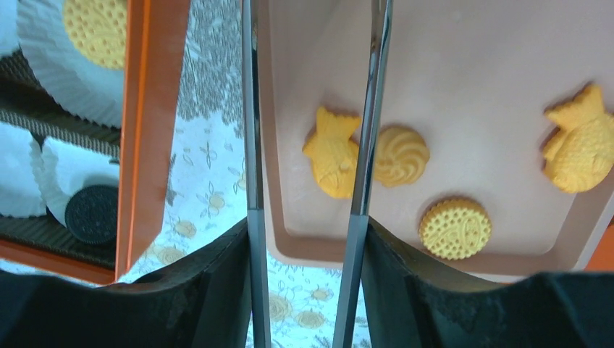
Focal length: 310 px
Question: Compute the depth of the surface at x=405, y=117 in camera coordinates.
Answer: 19.8 centimeters or so.

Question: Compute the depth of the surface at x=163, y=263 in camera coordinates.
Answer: 29.6 centimeters or so.

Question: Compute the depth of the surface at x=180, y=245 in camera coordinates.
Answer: 28.4 centimeters or so.

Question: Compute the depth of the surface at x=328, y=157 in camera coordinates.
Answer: 19.7 centimeters or so.

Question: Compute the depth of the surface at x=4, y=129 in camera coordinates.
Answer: 23.2 centimeters or so.

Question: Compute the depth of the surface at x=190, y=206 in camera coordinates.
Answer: 26.3 centimeters or so.

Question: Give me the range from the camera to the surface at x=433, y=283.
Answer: The camera is 6.5 centimeters from the surface at x=433, y=283.

